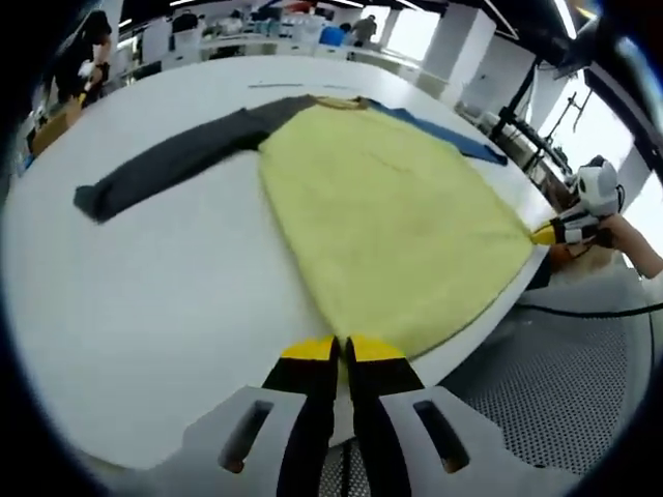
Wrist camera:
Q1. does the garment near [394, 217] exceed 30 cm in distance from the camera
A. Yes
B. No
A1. B

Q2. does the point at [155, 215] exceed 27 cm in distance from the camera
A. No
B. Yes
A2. A

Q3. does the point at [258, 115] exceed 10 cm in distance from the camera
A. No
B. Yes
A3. B

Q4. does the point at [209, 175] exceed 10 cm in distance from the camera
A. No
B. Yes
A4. B

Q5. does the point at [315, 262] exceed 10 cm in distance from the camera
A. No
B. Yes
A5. B

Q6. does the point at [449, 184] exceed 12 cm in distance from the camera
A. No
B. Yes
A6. B

